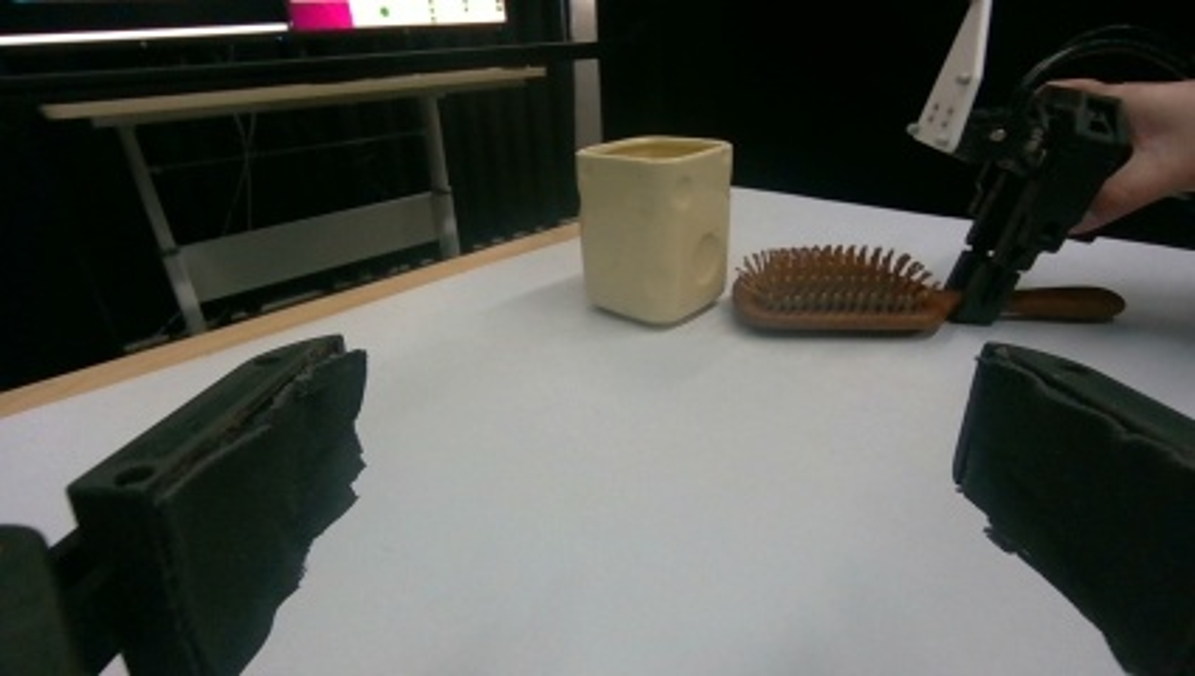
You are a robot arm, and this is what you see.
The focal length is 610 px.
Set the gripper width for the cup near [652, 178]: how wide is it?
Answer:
97 millimetres
